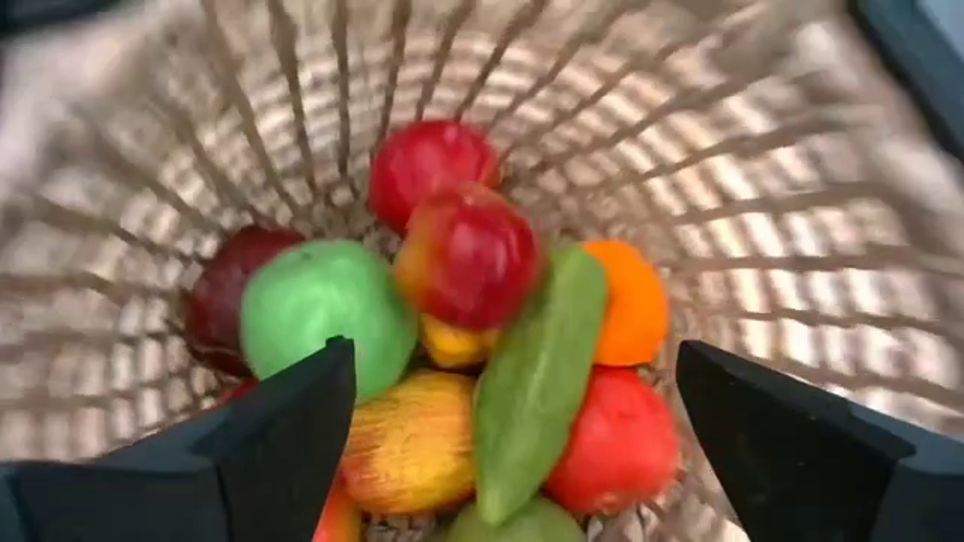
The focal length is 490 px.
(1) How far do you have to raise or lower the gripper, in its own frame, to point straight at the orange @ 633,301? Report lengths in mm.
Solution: For the arm to point straight at the orange @ 633,301, its up/down shift in gripper coordinates is 47mm down.
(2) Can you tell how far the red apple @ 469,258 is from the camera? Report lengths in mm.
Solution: Roughly 187mm from the viewpoint.
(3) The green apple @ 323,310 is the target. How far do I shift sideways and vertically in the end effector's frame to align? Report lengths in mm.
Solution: It's 78mm left and 33mm down in the gripper's frame.
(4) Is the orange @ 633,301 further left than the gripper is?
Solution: No.
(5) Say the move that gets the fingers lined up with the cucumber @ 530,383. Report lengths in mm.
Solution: 11mm right and 59mm down, then it's aligned.
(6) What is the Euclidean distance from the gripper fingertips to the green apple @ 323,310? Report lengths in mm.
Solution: Close to 128mm.
